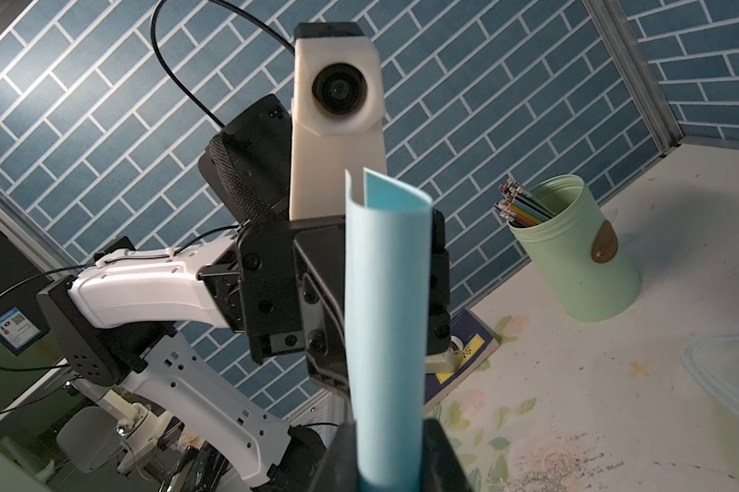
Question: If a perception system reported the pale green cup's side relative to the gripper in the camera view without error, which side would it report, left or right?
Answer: right

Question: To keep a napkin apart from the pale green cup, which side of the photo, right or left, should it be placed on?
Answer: left

